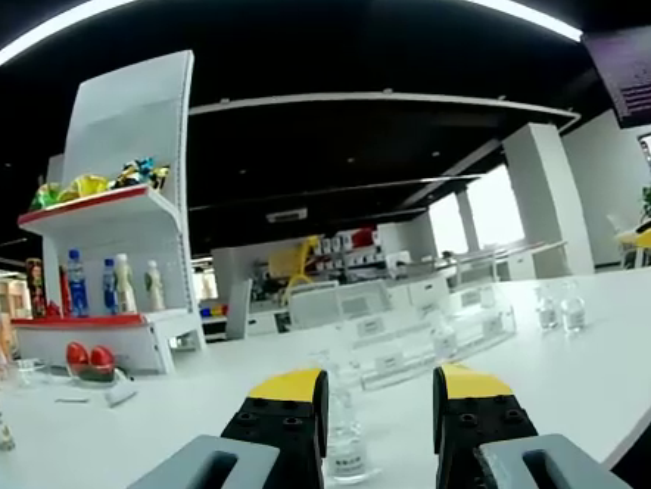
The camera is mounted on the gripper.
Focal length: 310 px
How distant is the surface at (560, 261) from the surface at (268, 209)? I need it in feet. 16.8 feet.
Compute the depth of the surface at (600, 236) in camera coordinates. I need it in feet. 12.4 feet.
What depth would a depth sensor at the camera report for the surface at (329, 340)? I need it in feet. 3.2 feet.
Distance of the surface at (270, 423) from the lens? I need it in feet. 0.3 feet.
